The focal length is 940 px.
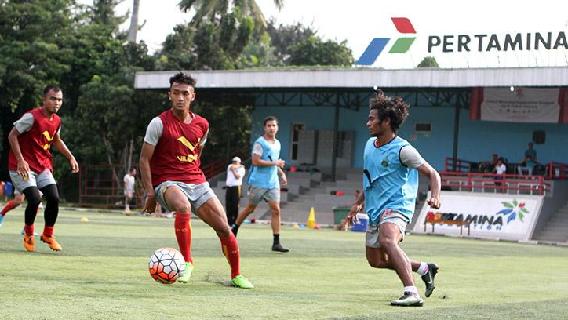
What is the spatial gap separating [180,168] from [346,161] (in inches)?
1401

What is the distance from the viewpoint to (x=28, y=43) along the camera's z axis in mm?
46060

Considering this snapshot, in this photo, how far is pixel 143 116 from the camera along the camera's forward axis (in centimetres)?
4433

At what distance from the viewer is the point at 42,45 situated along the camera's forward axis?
45.8 metres

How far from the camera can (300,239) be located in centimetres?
2087

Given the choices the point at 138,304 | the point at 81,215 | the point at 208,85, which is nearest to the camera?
the point at 138,304

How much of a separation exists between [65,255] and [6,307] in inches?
204

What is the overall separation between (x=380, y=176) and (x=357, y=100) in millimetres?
35151

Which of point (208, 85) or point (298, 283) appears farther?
point (208, 85)

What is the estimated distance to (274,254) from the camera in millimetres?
14657

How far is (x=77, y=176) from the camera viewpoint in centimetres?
4856

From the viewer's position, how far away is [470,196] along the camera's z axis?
105 ft

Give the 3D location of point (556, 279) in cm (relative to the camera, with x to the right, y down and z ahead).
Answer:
(375, 164, 1291)

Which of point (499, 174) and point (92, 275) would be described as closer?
point (92, 275)

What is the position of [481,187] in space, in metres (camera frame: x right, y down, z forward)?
(6.90, 0.95, 32.83)

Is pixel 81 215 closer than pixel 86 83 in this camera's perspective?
Yes

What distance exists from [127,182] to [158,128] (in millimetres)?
30322

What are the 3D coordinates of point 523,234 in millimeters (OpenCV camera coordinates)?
(7686, 2378, 30107)

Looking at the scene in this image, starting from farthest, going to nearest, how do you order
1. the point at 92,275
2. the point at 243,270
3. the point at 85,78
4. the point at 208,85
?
the point at 85,78
the point at 208,85
the point at 243,270
the point at 92,275

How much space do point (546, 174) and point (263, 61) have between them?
43305 millimetres

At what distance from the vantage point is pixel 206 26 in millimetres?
48601

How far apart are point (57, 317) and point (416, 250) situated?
1338 cm

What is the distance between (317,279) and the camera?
10875 millimetres
